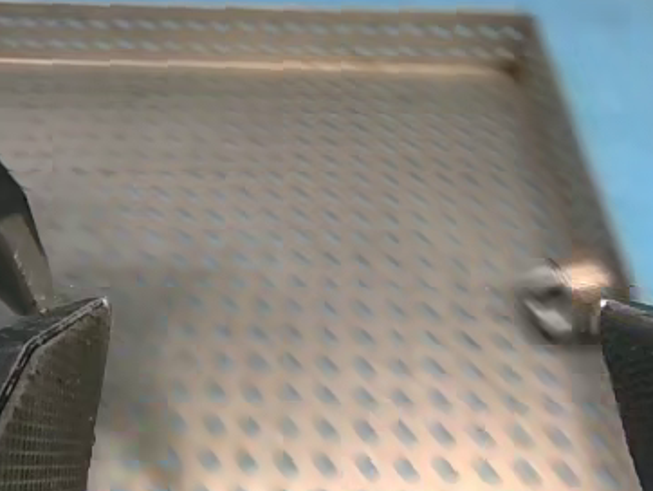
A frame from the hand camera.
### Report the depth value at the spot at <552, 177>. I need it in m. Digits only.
0.376

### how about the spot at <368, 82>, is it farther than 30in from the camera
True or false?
False.

